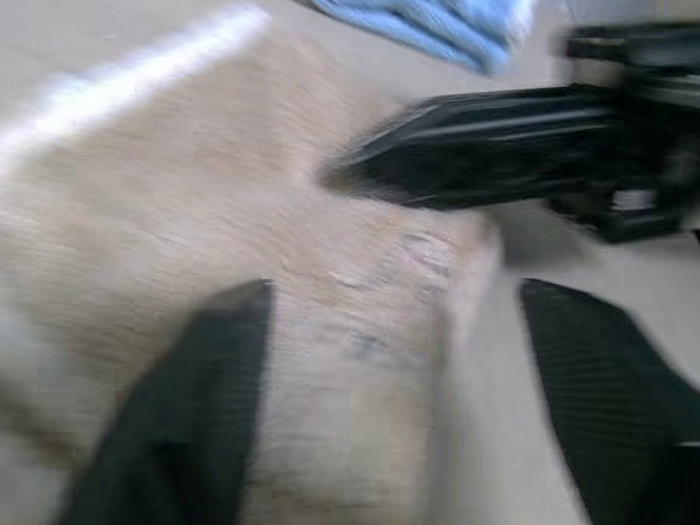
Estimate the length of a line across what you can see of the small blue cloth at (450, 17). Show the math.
Physical size ≈ 13.3 cm
Edge pixels: (334, 17), (532, 17)
Size in the image = 532 − 334 = 198 px
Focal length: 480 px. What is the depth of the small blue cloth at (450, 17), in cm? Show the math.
Depth = focal length × physical size ÷ size in the image = 480 × 13.3 ÷ 198 = 32.2 cm
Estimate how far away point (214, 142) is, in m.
0.132
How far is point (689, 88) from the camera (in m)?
0.115
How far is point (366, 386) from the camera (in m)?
0.106
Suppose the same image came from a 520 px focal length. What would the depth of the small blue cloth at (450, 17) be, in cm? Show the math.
Depth = focal length × physical size ÷ size in the image = 520 × 13.3 ÷ 198 = 34.9 cm
